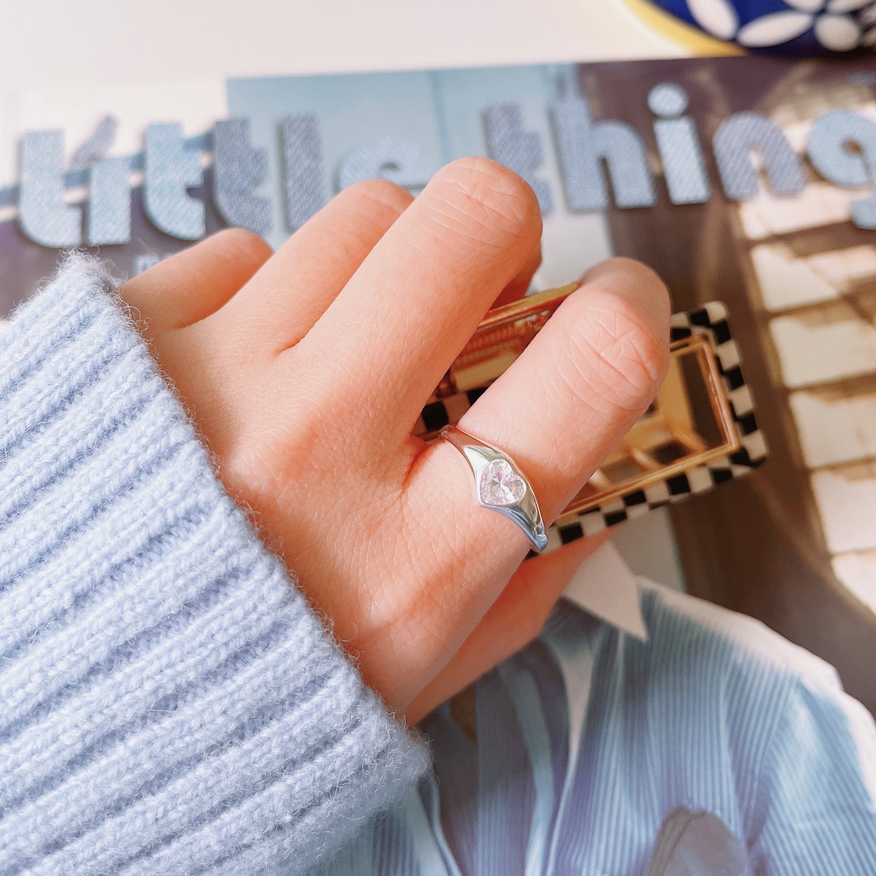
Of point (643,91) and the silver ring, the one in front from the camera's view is the silver ring.
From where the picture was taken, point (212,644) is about 0.144 m away.
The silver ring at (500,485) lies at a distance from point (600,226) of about 0.066 m.
